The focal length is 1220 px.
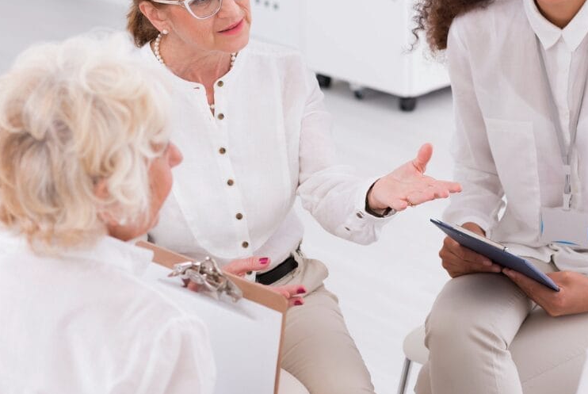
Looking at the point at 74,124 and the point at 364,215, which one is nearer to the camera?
the point at 74,124

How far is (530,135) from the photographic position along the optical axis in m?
2.35

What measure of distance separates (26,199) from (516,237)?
4.22 feet

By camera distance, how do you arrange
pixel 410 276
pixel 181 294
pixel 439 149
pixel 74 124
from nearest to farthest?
1. pixel 74 124
2. pixel 181 294
3. pixel 410 276
4. pixel 439 149

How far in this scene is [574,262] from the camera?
2328mm

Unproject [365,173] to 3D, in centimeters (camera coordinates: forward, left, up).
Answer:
(411, -24, 8)

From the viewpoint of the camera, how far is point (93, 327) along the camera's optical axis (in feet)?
4.55

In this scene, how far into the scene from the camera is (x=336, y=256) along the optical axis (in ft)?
12.1

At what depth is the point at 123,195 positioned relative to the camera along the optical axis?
1.36m

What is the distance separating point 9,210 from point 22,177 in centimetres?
5

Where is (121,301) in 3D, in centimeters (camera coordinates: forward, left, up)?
(140, 20, -12)

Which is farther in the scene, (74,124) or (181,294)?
(181,294)

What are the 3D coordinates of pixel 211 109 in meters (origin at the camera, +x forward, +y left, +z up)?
(2.27, 0.15, 0.16)

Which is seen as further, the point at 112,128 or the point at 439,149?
the point at 439,149

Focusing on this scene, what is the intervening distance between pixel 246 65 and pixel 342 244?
1.53 m

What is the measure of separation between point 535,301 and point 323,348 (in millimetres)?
410

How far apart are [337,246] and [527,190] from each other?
4.72ft

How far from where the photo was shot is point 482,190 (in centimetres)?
245

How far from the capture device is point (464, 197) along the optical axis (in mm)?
2447

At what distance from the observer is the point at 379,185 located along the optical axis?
2128 mm

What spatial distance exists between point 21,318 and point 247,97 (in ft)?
3.18

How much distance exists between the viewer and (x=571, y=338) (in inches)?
86.6

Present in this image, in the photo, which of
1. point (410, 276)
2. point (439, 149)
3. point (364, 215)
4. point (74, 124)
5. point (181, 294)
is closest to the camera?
point (74, 124)
